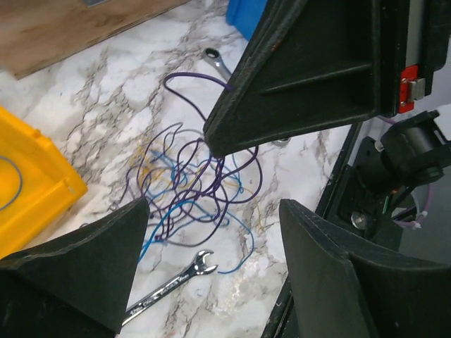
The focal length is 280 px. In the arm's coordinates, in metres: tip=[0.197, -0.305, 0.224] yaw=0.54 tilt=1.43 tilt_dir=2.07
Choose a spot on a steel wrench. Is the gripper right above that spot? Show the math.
Steel wrench: at (198, 267)
Going straight down, the gripper lands at: (172, 277)
Error right in the image ≈ 0.030 m
Error up in the image ≈ 0.013 m
Image right, in the arm's axes = (cos(yaw), sin(yaw)) = (cos(0.54), sin(0.54)) = (0.858, 0.514)
Image up, in the arm's axes = (-sin(yaw), cos(yaw)) = (-0.514, 0.858)
Move = error right · image right + error up · image up = 0.030 · (0.858, 0.514) + 0.013 · (-0.514, 0.858) = (0.019, 0.027) m
Goal = tip + move = (0.197, -0.305) + (0.019, 0.027) = (0.216, -0.278) m
Distance to move = √(0.019² + 0.027²) = 0.033 m
Lined up (within 0.02 m)? 0.033 ≥ 0.02, so no
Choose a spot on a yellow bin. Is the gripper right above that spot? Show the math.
Yellow bin: at (22, 216)
Going straight down, the gripper lands at: (172, 277)
Error right in the image ≈ -0.152 m
Error up in the image ≈ 0.040 m
Image right, in the arm's axes = (cos(yaw), sin(yaw)) = (cos(0.54), sin(0.54)) = (0.858, 0.514)
Image up, in the arm's axes = (-sin(yaw), cos(yaw)) = (-0.514, 0.858)
Move = error right · image right + error up · image up = -0.152 · (0.858, 0.514) + 0.040 · (-0.514, 0.858) = (-0.151, -0.044) m
Goal = tip + move = (0.197, -0.305) + (-0.151, -0.044) = (0.046, -0.349) m
Distance to move = √((-0.151)² + (-0.044)²) = 0.157 m
Lined up (within 0.02 m)? 0.157 ≥ 0.02, so no
